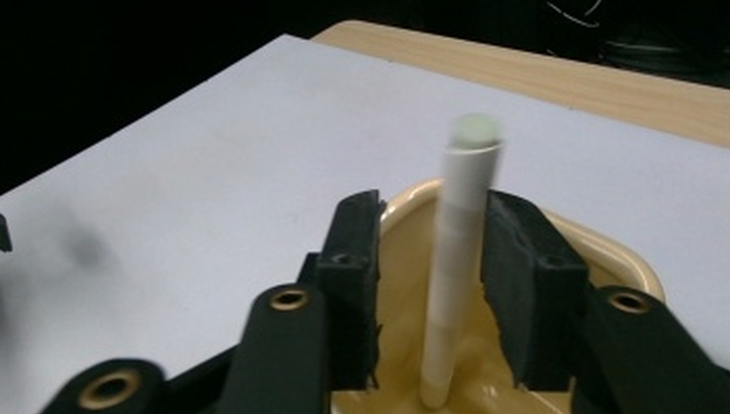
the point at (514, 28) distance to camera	1.26m
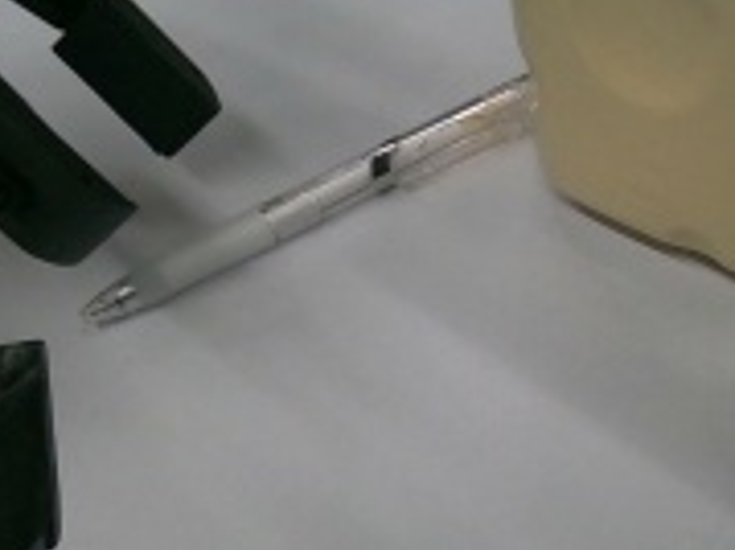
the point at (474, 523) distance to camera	0.17m
